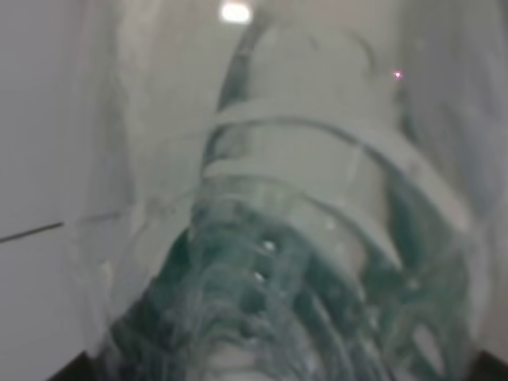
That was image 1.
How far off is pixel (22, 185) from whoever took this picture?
454 mm
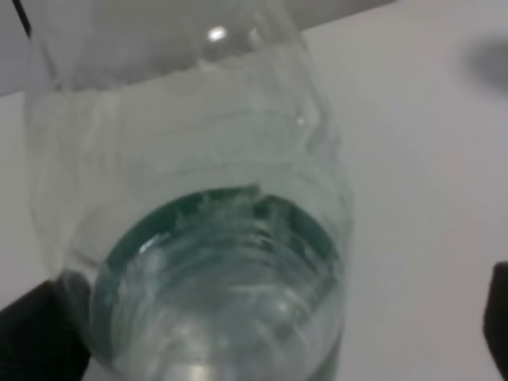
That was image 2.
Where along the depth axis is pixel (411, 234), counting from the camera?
191 mm
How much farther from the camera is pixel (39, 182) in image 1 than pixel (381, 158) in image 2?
230 mm
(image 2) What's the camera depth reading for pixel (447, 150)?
232 mm
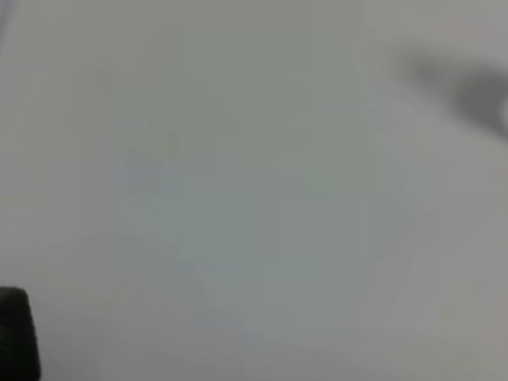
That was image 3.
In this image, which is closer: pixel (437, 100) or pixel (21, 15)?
pixel (437, 100)
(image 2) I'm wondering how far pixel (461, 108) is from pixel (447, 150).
43 mm
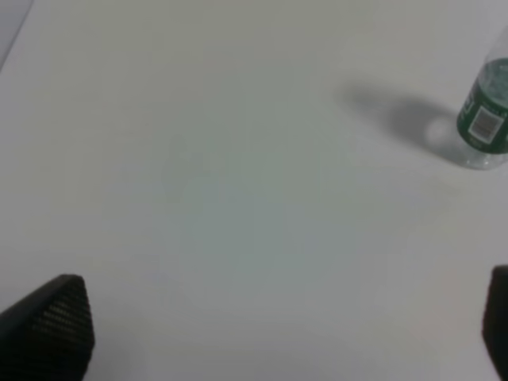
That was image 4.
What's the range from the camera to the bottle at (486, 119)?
370 mm
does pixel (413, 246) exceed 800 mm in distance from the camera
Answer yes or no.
no
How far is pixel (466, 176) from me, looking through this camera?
419 mm
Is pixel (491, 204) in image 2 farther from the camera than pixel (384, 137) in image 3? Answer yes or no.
no
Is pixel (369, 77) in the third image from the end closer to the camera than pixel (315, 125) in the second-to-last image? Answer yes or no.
yes
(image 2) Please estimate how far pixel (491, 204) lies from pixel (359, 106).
93 mm
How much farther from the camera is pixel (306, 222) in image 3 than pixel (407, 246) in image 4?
74 mm
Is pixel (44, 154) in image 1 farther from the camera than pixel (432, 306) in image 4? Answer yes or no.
yes
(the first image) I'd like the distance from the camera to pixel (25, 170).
452 mm
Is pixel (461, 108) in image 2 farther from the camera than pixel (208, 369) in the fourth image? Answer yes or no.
no
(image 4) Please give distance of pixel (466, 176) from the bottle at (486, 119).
65 mm
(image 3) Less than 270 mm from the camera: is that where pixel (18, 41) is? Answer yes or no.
no
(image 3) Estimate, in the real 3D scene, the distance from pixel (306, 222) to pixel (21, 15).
371 mm
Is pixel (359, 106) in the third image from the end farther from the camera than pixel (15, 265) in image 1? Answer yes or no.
no
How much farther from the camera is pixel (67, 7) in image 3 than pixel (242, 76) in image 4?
108 mm
